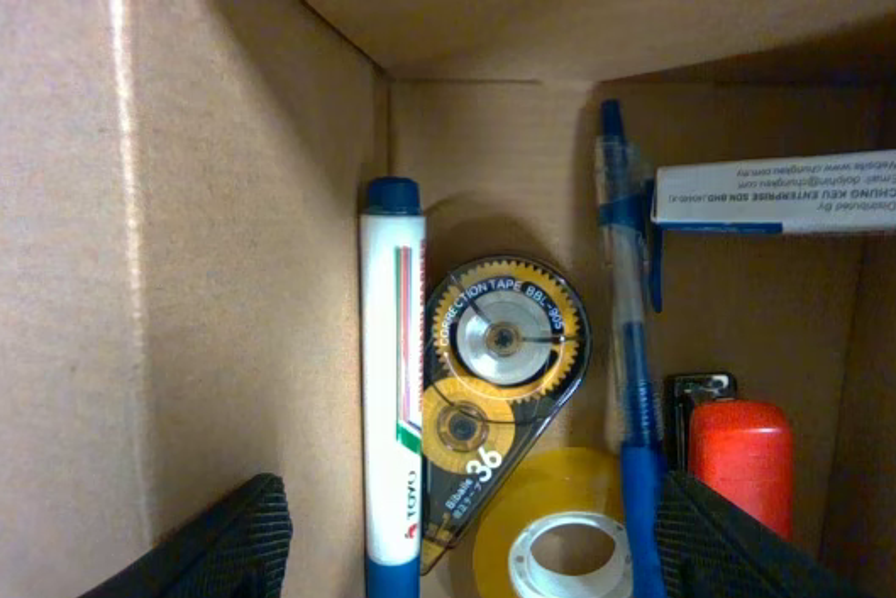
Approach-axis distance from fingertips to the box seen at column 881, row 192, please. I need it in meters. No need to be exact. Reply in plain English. Counting only the direction the gripper points, the box seen at column 881, row 192 is ahead of the jaw tips by 0.03 meters.
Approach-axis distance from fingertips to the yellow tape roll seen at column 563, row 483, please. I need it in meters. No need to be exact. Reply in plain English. Counting only the direction the gripper points, the yellow tape roll seen at column 563, row 483 is ahead of the jaw tips by 0.05 meters.
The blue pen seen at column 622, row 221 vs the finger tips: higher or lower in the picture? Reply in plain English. The blue pen seen at column 622, row 221 is higher in the picture.
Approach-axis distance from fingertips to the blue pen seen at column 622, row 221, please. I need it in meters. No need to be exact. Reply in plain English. Counting only the direction the gripper points, the blue pen seen at column 622, row 221 is ahead of the jaw tips by 0.07 meters.
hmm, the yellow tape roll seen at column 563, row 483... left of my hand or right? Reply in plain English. In the photo, the yellow tape roll seen at column 563, row 483 is found to the right of the gripper.
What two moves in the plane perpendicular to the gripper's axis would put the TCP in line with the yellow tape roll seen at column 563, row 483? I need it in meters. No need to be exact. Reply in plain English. The alignment correction needed for the yellow tape roll seen at column 563, row 483 in the gripper's frame is 0.02 meters right and 0.04 meters down.
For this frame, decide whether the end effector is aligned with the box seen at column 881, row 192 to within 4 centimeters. Nope
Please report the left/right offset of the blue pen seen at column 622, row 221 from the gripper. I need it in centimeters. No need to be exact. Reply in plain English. Lining my fingers up with the blue pen seen at column 622, row 221 takes a sideways move of 4 centimeters right.
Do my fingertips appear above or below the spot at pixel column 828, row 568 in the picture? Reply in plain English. In the picture, the fingertips are above the spot at pixel column 828, row 568.
